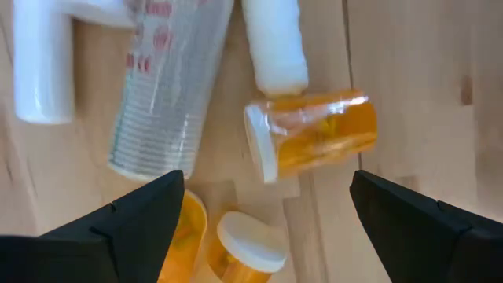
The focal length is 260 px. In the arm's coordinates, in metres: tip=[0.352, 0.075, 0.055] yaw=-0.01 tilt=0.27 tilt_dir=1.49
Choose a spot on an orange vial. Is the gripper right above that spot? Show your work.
Orange vial: at (308, 130)
Where the gripper would land: (269, 172)
Offset right in the picture ~ 0.021 m
Offset up in the picture ~ 0.022 m
Picture right, in the arm's axes = (cos(yaw), sin(yaw)) = (cos(-0.01), sin(-0.01)) = (1.000, -0.010)
Picture up, in the arm's axes = (-sin(yaw), cos(yaw)) = (0.010, 1.000)
Move = offset right * picture right + offset up * picture up = 0.021 * (1.000, -0.010) + 0.022 * (0.010, 1.000) = (0.021, 0.022) m
New position = tip + move = (0.352, 0.075) + (0.021, 0.022) = (0.373, 0.097) m
Distance to move = sqrt(0.021**2 + 0.022**2) = 0.030 m
Lined up (within 0.02 m)? 0.030 >= 0.02, so no
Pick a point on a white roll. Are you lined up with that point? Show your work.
White roll: at (271, 15)
Where the gripper would land: (269, 172)
Offset right in the picture ~ 0.002 m
Offset up in the picture ~ 0.086 m
Picture right, in the arm's axes = (cos(yaw), sin(yaw)) = (cos(-0.01), sin(-0.01)) = (1.000, -0.010)
Picture up, in the arm's axes = (-sin(yaw), cos(yaw)) = (0.010, 1.000)
Move = offset right * picture right + offset up * picture up = 0.002 * (1.000, -0.010) + 0.086 * (0.010, 1.000) = (0.003, 0.086) m
New position = tip + move = (0.352, 0.075) + (0.003, 0.086) = (0.355, 0.161) m
Distance to move = sqrt(0.003**2 + 0.086**2) = 0.086 m
Lined up (within 0.02 m)? 0.086 >= 0.02, so no
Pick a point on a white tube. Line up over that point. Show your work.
White tube: at (44, 98)
Where the gripper would land: (269, 172)
Offset right in the picture ~ -0.128 m
Offset up in the picture ~ 0.040 m
Picture right, in the arm's axes = (cos(yaw), sin(yaw)) = (cos(-0.01), sin(-0.01)) = (1.000, -0.010)
Picture up, in the arm's axes = (-sin(yaw), cos(yaw)) = (0.010, 1.000)
Move = offset right * picture right + offset up * picture up = -0.128 * (1.000, -0.010) + 0.040 * (0.010, 1.000) = (-0.128, 0.041) m
New position = tip + move = (0.352, 0.075) + (-0.128, 0.041) = (0.224, 0.116) m
Distance to move = sqrt((-0.128)**2 + 0.041**2) = 0.134 m
Already lined up (within 0.02 m)? 0.134 >= 0.02, so no
